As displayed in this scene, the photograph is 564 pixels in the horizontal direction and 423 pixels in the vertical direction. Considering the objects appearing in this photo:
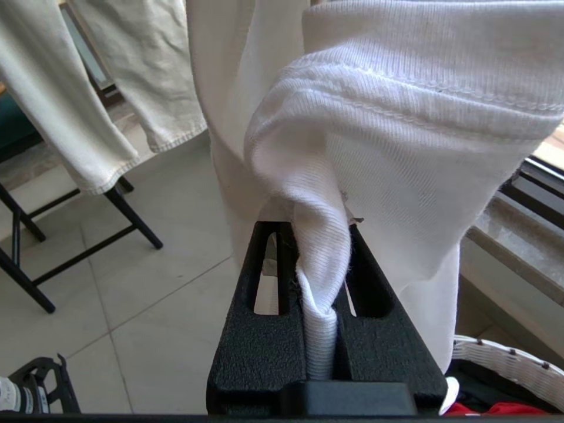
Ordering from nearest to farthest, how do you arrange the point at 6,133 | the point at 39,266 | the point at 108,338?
1. the point at 6,133
2. the point at 108,338
3. the point at 39,266

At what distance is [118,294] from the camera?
3.966 ft

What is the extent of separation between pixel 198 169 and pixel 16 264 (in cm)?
70.8

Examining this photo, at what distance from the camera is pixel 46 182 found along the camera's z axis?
1503 mm

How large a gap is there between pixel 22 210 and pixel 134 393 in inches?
32.57

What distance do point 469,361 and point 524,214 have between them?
1.074ft

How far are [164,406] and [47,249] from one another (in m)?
0.844

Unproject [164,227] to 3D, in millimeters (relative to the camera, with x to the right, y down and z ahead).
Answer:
(-428, 56, 1367)

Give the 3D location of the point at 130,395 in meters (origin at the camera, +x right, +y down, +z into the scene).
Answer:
(-0.399, 0.485, 0.982)

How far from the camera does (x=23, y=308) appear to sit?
126.6 cm

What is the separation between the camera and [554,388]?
0.532 metres

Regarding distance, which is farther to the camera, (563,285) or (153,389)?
(153,389)

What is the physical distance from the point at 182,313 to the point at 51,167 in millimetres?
880

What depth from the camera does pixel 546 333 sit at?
0.737 metres

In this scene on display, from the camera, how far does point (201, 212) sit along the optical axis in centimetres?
136.7

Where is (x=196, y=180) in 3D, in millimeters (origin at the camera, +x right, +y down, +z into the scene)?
(-339, -124, 1494)

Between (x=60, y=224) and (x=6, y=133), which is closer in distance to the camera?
(x=6, y=133)

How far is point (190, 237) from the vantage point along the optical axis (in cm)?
130.1

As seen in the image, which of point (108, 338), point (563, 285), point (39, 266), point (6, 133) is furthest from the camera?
point (39, 266)

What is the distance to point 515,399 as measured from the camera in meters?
0.552

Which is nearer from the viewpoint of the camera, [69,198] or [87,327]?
[87,327]

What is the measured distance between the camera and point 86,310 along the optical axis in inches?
47.22

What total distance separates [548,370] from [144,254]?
3.757ft
